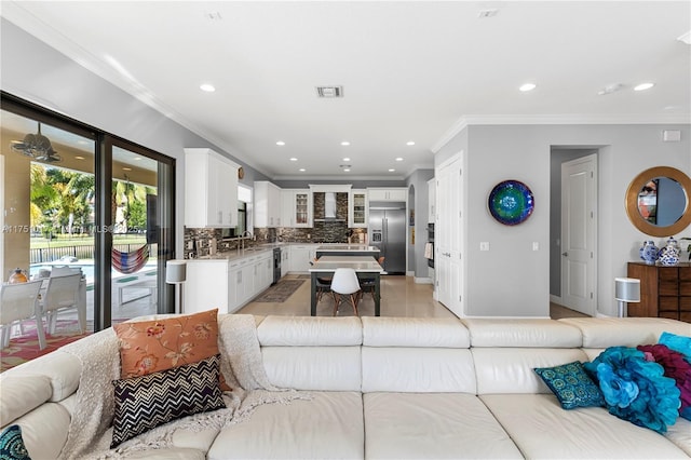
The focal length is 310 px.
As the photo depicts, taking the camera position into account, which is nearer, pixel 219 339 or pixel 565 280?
pixel 219 339

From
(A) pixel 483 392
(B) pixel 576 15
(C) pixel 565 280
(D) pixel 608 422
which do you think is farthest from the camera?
(C) pixel 565 280

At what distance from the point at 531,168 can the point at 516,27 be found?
2384 mm

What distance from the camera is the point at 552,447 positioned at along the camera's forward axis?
134 cm

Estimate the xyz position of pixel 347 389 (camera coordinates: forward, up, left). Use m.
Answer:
(1.86, -0.96, -0.01)

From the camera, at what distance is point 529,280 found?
13.8 feet

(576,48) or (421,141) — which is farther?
(421,141)

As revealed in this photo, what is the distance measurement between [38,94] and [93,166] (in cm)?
79

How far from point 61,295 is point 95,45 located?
83.3 inches

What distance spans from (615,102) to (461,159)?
1806 mm

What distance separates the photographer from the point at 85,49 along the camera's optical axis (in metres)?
2.60

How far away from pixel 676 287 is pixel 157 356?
540cm

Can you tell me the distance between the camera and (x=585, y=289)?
4672 mm

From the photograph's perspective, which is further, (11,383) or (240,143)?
(240,143)

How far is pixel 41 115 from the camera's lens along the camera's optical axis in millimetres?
2420

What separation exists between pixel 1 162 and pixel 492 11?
3.57m

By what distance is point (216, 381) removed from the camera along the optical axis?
171 cm

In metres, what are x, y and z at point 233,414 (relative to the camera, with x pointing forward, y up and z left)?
(1.60, -0.95, 0.58)

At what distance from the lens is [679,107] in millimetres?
3850

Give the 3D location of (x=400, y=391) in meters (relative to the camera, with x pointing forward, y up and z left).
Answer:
(1.84, -0.96, -0.32)

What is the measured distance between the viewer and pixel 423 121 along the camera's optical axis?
172 inches

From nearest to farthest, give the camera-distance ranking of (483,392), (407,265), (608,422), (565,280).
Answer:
(608,422)
(483,392)
(565,280)
(407,265)

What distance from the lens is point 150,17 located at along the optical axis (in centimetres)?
220
